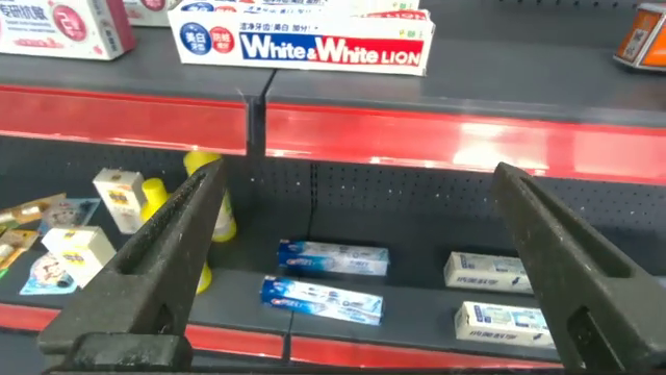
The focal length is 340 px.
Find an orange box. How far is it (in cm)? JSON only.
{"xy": [641, 51], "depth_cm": 30.2}
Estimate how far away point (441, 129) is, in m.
0.252
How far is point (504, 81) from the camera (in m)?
0.282
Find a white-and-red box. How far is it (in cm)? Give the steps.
Pixel: (278, 36)
Edges: (173, 31), (431, 43)
Size in pixels = √((431 − 173)² + (43 − 31)²) = 258 px
True size ≈ 21.3 cm
Distance = focal length × true size / size in pixels = 340 × 21.3 / 258 = 28.1 cm
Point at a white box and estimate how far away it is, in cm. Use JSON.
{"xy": [475, 271], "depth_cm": 57.9}
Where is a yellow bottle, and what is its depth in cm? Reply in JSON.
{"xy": [153, 188], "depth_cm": 45.5}
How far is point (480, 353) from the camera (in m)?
0.528
